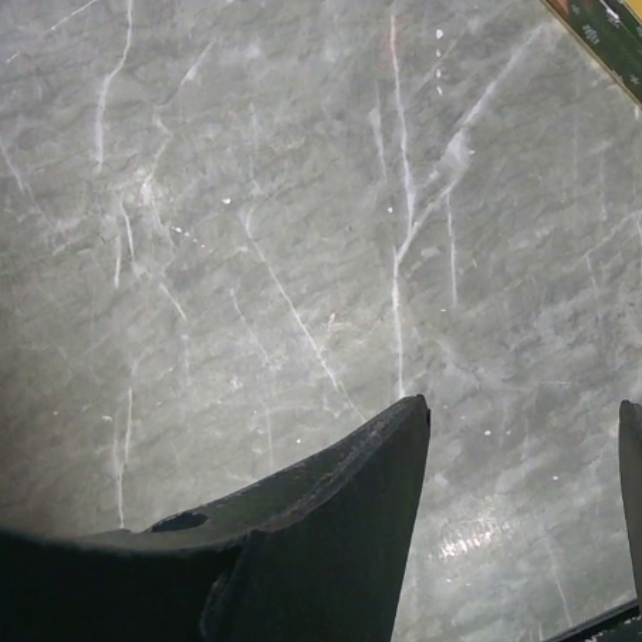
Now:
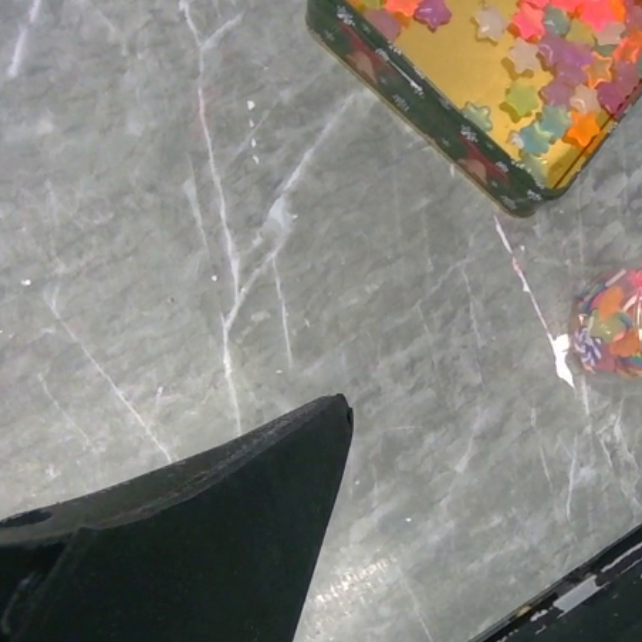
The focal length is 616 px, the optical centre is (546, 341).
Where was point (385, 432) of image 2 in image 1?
[541, 385]
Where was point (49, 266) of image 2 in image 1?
[246, 187]
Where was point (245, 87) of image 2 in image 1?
[435, 15]
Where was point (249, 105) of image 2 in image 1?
[437, 34]
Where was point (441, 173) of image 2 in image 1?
[624, 115]
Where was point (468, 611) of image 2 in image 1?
[605, 581]
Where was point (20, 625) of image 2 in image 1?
on the gripper
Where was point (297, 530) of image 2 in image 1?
on the gripper
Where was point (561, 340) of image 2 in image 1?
out of view
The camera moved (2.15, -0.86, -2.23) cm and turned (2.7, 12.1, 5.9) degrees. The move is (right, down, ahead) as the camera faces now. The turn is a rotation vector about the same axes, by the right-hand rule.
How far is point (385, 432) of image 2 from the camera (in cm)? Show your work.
Match in image 1: (541, 385)
Lens distortion: small
Corrected for the turn = (541, 385) rotated by (-2.7, -12.1, -5.9) degrees = (415, 423)
Disparity in x = 415 − 385 = 30 px
Pixels from centre = 415 − 546 = -131 px
Depth = (focal length × move right − pixels from centre × move ahead) ÷ disparity = (616 × 2.15 − (-131) × (-2.23)) ÷ 30 = (1324.4 − 292.13) ÷ 30 = 1032.27 ÷ 30 = 34.4 cm
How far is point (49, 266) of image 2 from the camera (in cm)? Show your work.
Match in image 1: (246, 187)
Lens distortion: too large to triangulate
Depth ≈ 28.8 cm
